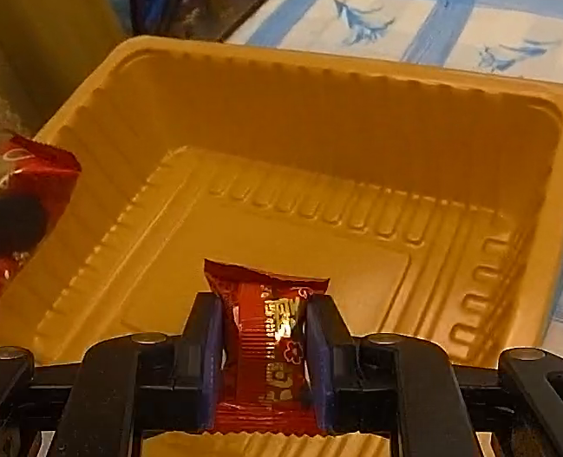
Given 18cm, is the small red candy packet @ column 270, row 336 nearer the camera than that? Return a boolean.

True

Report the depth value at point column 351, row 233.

32.6cm.

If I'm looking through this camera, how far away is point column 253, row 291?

14.0cm.

